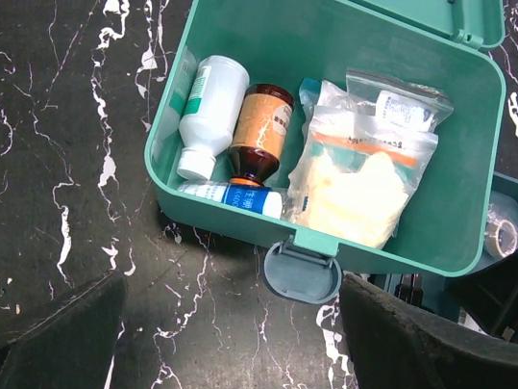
The tape roll at x=502, y=241 is located 33.8 cm from the end effector's fingertips.
The distance separating the medicine kit at x=425, y=42 from the fingertips is 22.4 cm.
